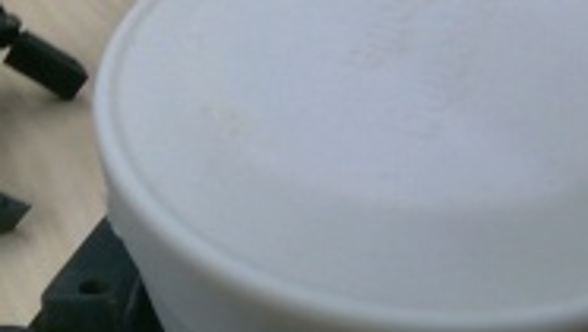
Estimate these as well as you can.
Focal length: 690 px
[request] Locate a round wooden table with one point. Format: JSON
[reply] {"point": null}
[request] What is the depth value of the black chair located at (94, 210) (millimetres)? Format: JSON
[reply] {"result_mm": null}
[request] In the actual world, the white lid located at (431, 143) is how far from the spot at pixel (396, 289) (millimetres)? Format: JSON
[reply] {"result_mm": 14}
